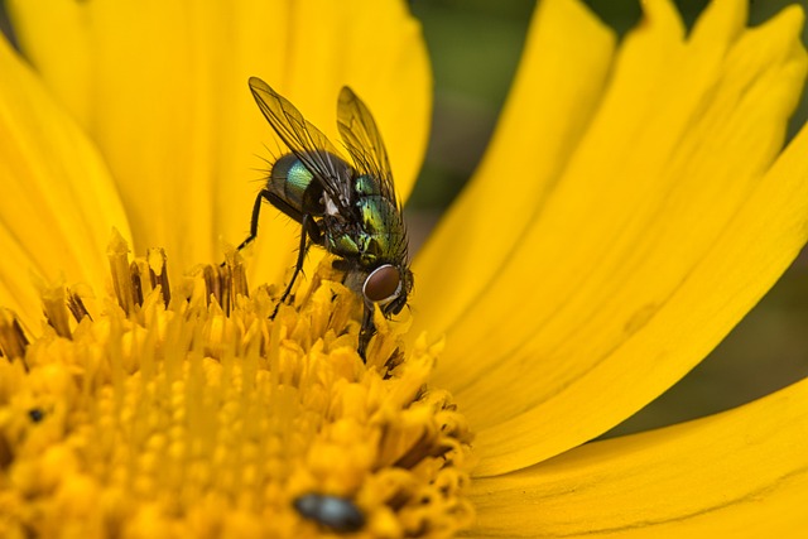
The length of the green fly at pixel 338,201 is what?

My estimate is 1 centimeter.

